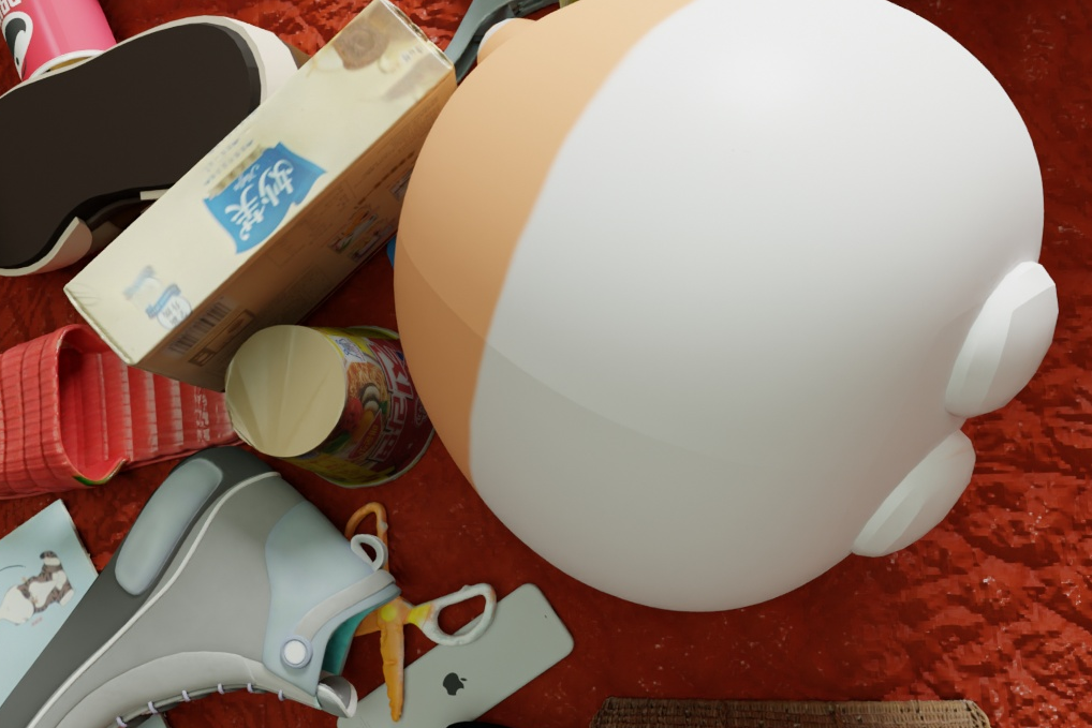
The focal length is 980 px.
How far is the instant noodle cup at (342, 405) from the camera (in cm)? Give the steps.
Edges: (225, 405), (423, 406)
True size across the line of sight ~ 11.0 cm
Apparent size = sqrt((423 - 225)**2 + (406 - 405)**2) = 198 px
Distance = focal length * true size / apparent size = 980 * 11.0 / 198 = 54.4 cm
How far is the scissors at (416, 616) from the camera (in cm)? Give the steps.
Edges: (351, 515), (477, 638)
True size across the line of sight ~ 10.2 cm
Apparent size = sqrt((477 - 351)**2 + (638 - 515)**2) = 176 px
Distance = focal length * true size / apparent size = 980 * 10.2 / 176 = 56.8 cm
